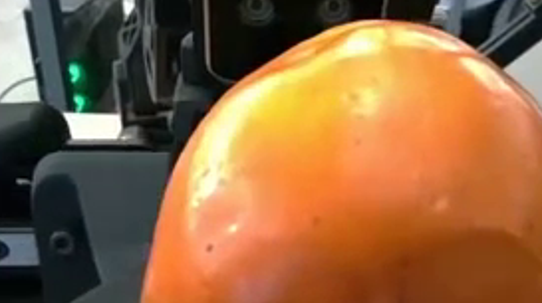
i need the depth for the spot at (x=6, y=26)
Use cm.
About 340.2 cm

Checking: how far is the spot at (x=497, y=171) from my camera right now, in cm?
About 6.0 cm

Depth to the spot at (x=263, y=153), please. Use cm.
About 6.2 cm

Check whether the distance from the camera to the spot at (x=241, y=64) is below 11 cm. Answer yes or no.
No

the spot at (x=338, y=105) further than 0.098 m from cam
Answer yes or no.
No

